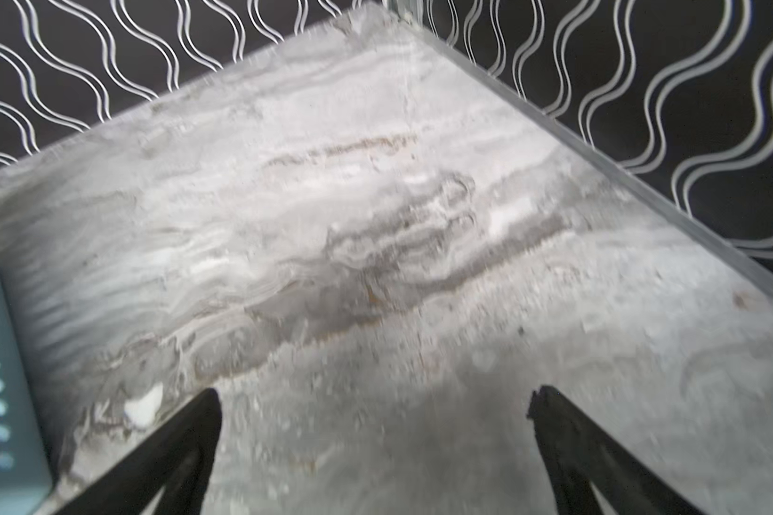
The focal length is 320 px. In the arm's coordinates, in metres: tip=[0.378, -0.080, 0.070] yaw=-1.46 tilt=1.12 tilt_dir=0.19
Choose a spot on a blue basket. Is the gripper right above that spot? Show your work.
Blue basket: at (6, 490)
Going straight down, the gripper lands at: (406, 436)
Offset right in the picture ≈ -0.183 m
Offset up in the picture ≈ -0.021 m
Picture right, in the arm's axes = (cos(yaw), sin(yaw)) = (cos(-1.46), sin(-1.46)) = (0.111, -0.994)
Picture up, in the arm's axes = (-sin(yaw), cos(yaw)) = (0.994, 0.111)
Move = offset right × picture right + offset up × picture up = -0.183 × (0.111, -0.994) + (-0.021) × (0.994, 0.111) = (-0.041, 0.180) m
Target = tip + move = (0.378, -0.080) + (-0.041, 0.180) = (0.337, 0.100) m
Length of the move = √((-0.041)² + 0.180²) = 0.185 m
Lined up (within 0.02 m)? 0.185 ≥ 0.02, so no
